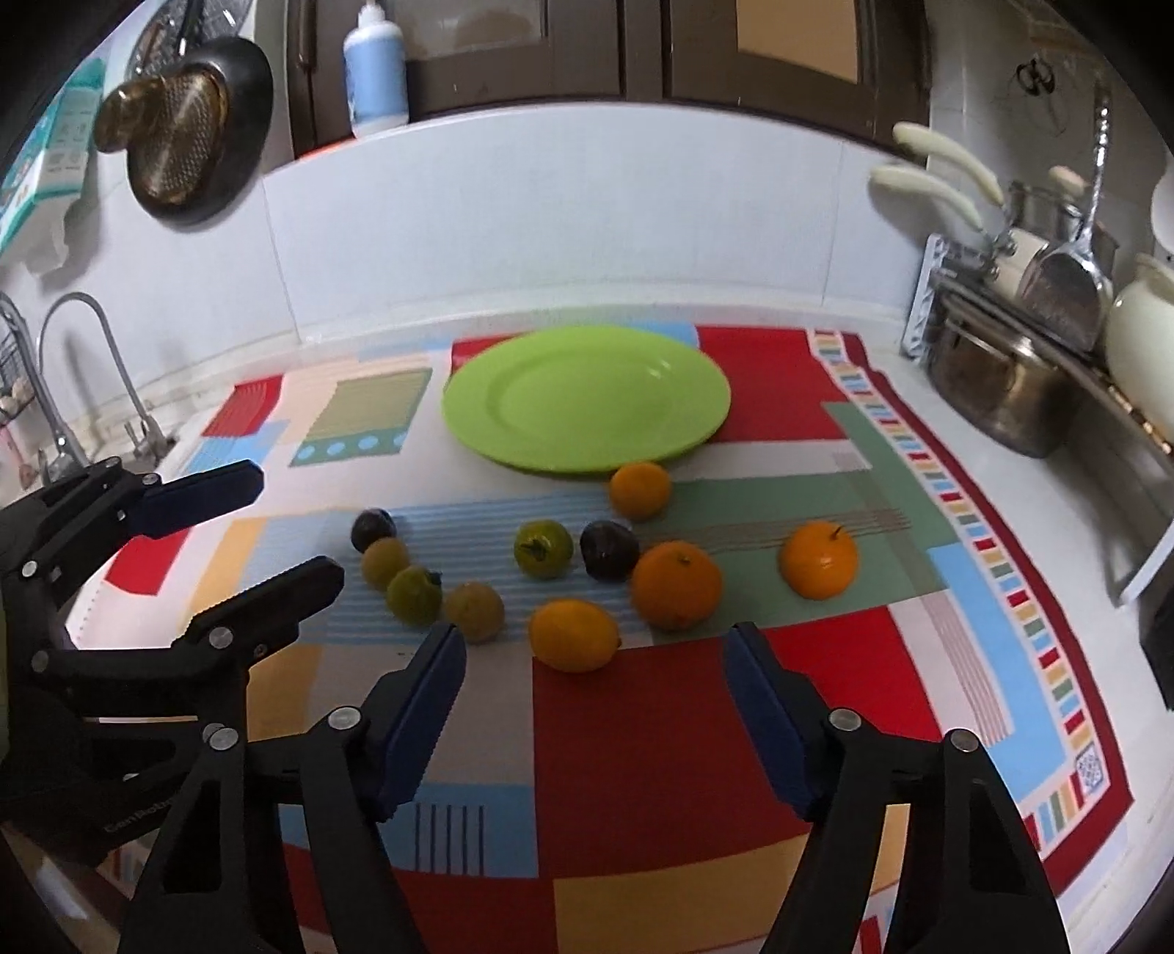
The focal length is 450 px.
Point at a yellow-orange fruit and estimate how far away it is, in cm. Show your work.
Pixel: (574, 635)
Edge pixels: (529, 638), (619, 633)
Apparent span = √((619 - 529)² + (638 - 633)²) = 90 px
Real span ≈ 3.7 cm
Depth = focal length · real span / apparent span = 450 · 3.7 / 90 = 18.5 cm
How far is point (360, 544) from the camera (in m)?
0.230
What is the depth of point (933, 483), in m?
0.275
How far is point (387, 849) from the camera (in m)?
0.127
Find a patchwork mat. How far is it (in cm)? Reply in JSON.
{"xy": [661, 734], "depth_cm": 16.8}
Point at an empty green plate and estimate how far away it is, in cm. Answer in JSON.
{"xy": [588, 400], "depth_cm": 34.6}
